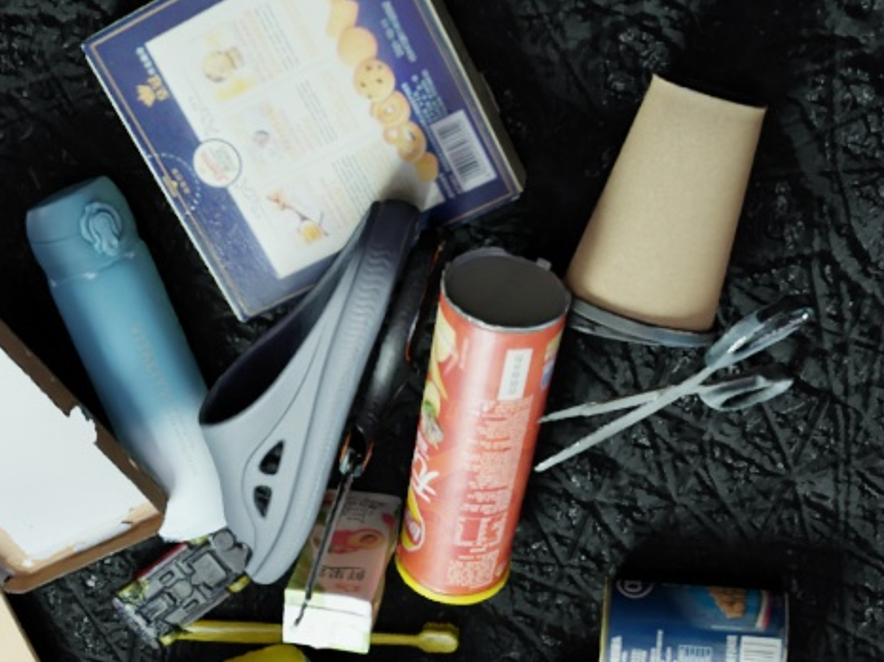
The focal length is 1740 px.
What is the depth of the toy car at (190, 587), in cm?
112.6
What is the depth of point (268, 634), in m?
1.13
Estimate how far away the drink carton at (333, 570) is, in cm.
104.9
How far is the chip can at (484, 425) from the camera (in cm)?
98.5
